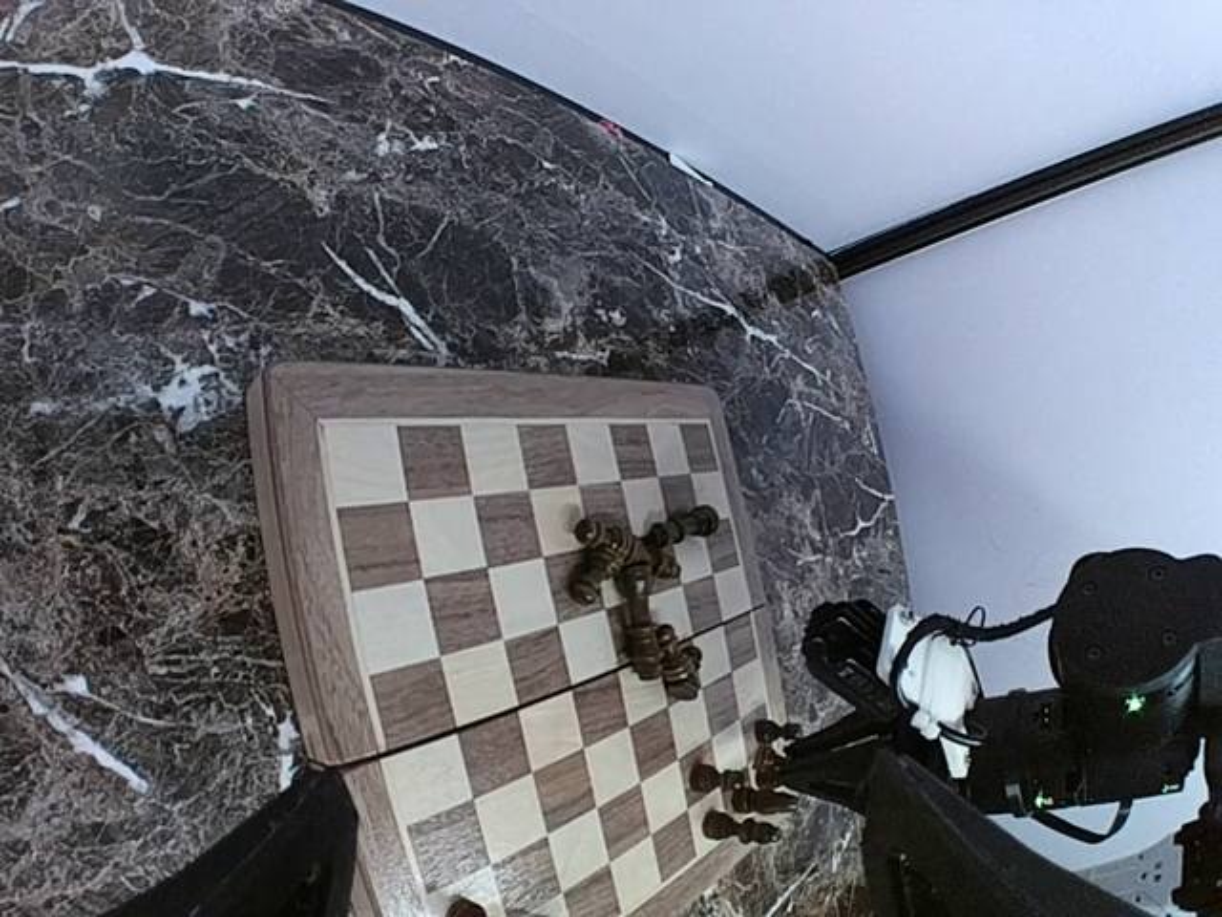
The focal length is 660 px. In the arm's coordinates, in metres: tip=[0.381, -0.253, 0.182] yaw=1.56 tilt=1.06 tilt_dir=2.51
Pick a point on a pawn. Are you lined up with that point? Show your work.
Pawn: pixel (707, 778)
Where the gripper would land if it went straight down: (269, 734)
Error right in the image ≈ 0.218 m
Error up in the image ≈ -0.026 m
Image right, in the arm's axes = (cos(yaw), sin(yaw)) = (cos(1.56), sin(1.56)) = (0.011, 1.000)
Image up, in the arm's axes = (-sin(yaw), cos(yaw)) = (-1.000, 0.011)
Move = error right × image right + error up × image up = 0.218 × (0.011, 1.000) + (-0.026) × (-1.000, 0.011) = (0.028, 0.218) m
Target = tip + move = (0.381, -0.253) + (0.028, 0.218) = (0.409, -0.035) m
Distance to move = √(0.028² + 0.218²) = 0.220 m
Lined up (within 0.02 m)? 0.220 ≥ 0.02, so no
